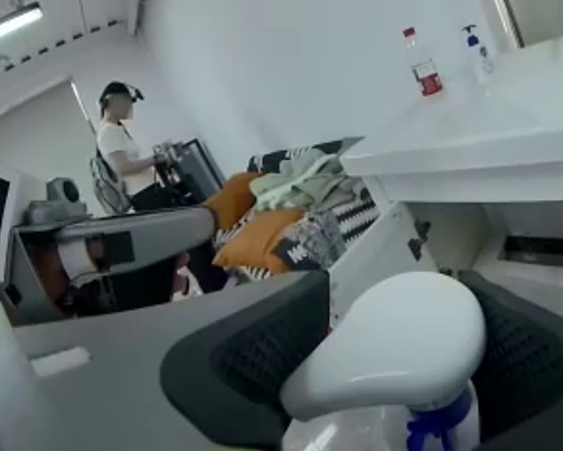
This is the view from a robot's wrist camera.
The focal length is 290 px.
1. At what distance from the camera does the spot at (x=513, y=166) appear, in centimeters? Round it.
33 centimeters
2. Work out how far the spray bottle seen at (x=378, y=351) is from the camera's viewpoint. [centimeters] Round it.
8 centimeters
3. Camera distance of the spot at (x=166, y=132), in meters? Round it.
3.91 meters
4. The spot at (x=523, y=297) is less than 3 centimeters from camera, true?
nope
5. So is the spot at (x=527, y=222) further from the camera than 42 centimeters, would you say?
yep
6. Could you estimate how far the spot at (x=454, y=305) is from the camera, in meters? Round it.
0.08 meters
